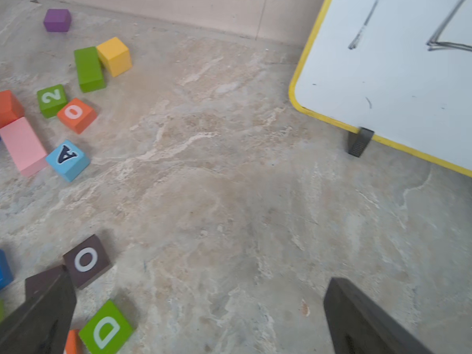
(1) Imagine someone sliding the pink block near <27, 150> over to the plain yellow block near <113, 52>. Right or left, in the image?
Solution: right
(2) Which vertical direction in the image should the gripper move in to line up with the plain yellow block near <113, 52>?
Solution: up
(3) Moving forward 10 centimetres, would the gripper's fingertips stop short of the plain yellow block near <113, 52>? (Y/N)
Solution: Y
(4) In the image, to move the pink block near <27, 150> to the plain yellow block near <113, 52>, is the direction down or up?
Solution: up
